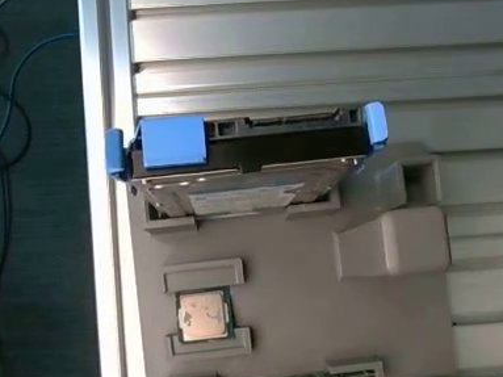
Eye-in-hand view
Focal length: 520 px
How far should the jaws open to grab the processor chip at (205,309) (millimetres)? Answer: Approximately 36 millimetres.
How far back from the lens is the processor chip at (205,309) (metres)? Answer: Approximately 0.354 metres.
